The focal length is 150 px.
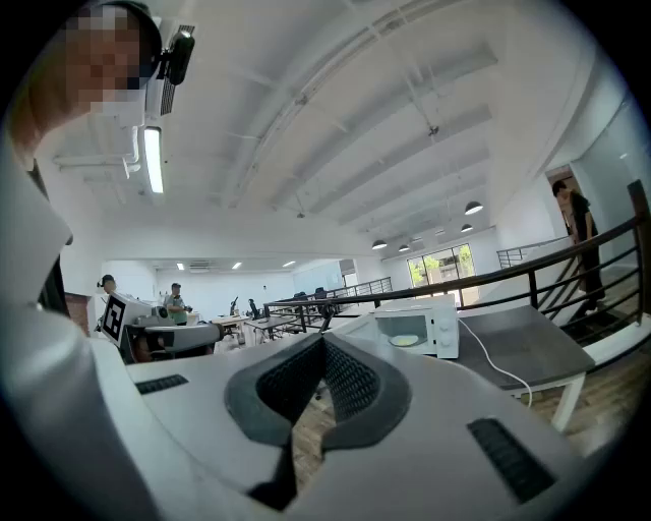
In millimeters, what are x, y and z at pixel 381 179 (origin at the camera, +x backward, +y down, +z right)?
(-4005, -2300, 1655)

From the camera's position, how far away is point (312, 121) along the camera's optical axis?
204.5 centimetres

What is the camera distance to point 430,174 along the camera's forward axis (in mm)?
3790

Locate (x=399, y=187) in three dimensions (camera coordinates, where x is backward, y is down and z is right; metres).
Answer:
(-4.504, -2.349, 2.453)

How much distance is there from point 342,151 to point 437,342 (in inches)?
125.22

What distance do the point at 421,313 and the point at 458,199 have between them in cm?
689.2

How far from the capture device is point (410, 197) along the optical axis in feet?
15.973

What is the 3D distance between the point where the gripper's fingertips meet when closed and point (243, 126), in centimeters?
280.8

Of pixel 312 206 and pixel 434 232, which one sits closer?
pixel 312 206

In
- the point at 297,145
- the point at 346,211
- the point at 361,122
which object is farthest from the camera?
the point at 346,211

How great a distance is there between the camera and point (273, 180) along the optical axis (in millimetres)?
3311

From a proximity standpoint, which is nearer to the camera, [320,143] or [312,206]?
[320,143]

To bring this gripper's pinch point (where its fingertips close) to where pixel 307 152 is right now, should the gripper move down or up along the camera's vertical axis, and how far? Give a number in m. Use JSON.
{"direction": "up", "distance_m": 2.200}

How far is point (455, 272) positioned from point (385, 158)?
230.05 inches

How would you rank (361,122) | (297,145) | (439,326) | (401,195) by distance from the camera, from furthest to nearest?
(401,195), (297,145), (361,122), (439,326)

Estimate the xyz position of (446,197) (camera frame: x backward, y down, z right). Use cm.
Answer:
(-461.9, -227.5, 451.1)

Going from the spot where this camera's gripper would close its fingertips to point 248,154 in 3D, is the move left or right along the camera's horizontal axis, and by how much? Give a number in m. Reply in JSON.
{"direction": "left", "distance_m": 1.279}

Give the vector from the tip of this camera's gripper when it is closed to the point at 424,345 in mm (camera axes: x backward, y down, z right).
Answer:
(-542, 394, 523)

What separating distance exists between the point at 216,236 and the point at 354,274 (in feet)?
15.875

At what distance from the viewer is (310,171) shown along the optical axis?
3163 mm

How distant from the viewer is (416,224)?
21.746ft

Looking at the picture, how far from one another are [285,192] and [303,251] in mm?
1868

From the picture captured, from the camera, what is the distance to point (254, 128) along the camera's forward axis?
175.5 centimetres

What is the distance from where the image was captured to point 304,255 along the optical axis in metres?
4.967

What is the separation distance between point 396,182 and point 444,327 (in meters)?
4.855

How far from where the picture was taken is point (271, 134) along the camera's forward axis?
5.914 feet
